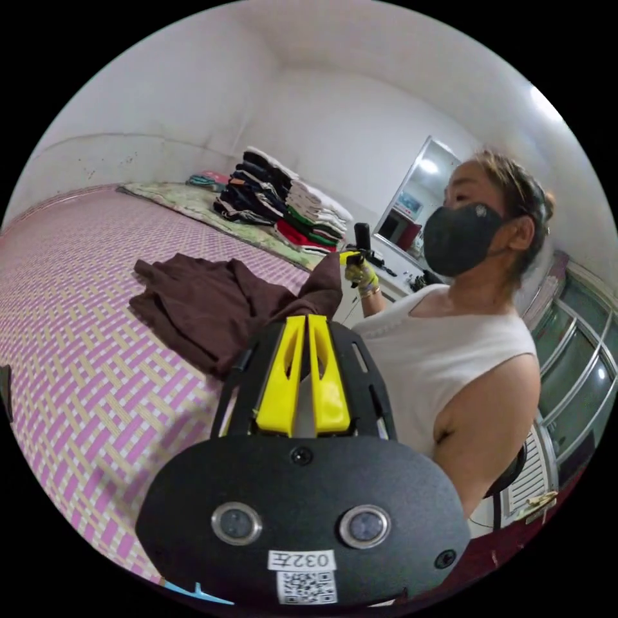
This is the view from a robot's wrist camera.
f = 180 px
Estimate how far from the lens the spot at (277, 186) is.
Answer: About 102.0 cm.
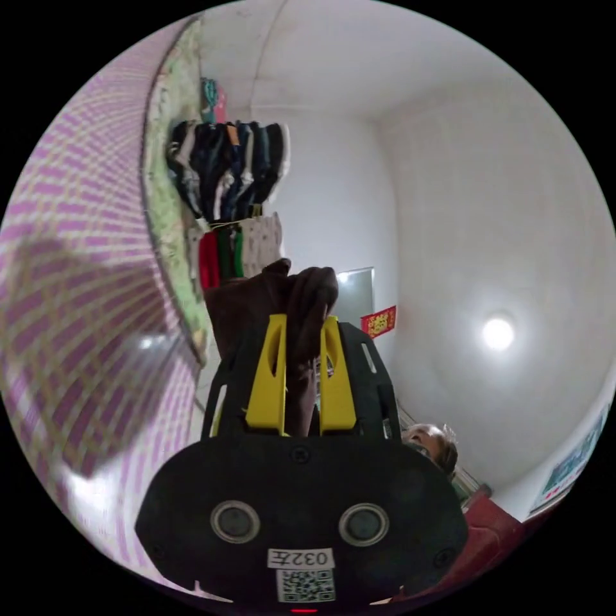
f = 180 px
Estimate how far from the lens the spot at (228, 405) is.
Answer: About 6.5 cm.
